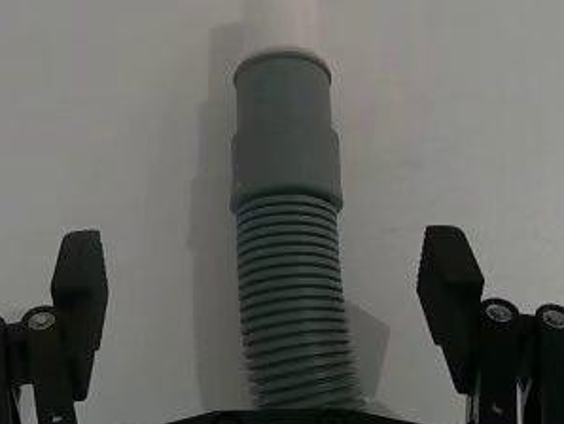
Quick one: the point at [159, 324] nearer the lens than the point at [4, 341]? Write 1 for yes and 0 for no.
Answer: 0
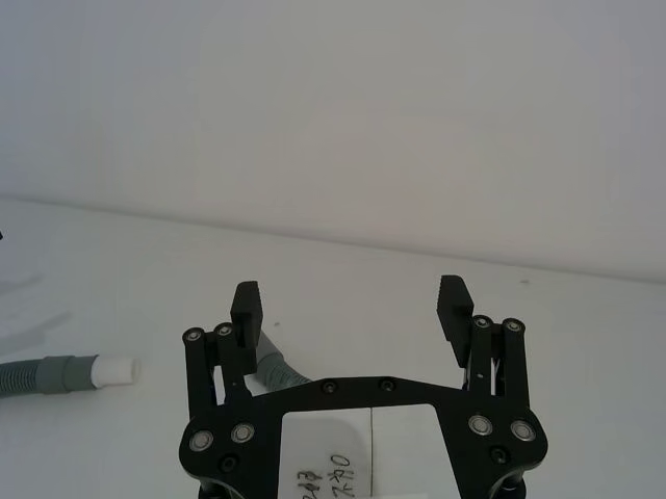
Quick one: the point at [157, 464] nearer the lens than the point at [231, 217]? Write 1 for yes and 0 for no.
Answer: 1
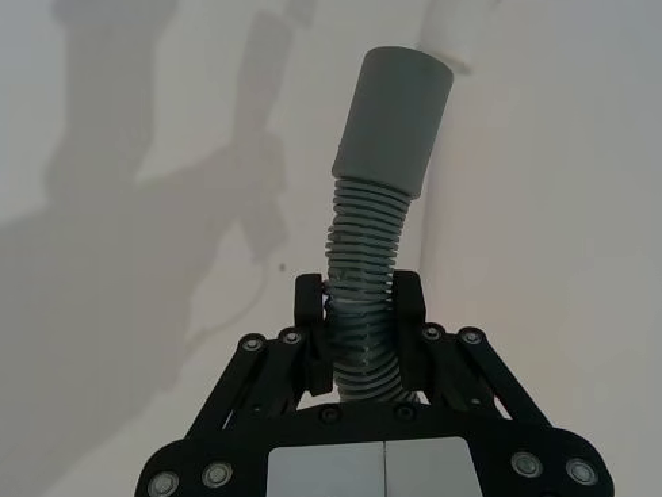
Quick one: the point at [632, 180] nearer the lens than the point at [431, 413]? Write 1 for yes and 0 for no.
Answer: 0
